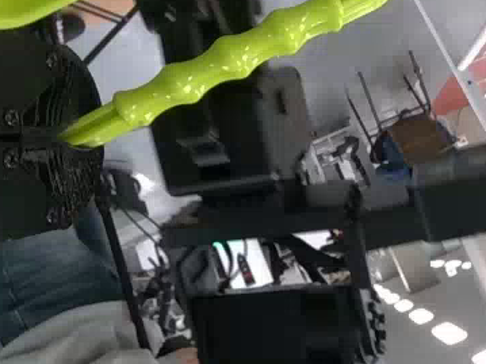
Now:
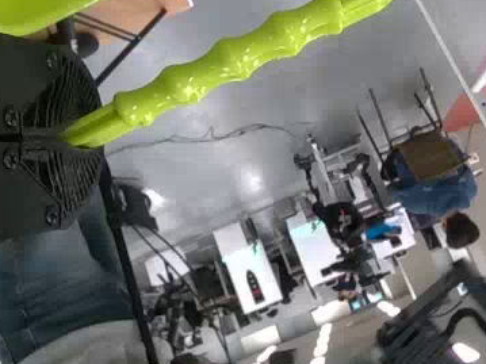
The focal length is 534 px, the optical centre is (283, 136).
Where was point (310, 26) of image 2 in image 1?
moved
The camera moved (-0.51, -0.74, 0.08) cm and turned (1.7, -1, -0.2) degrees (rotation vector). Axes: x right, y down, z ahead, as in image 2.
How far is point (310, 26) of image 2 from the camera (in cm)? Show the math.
Match in image 1: it moved, so can't triangulate
Estimated depth ~ 18.1 cm
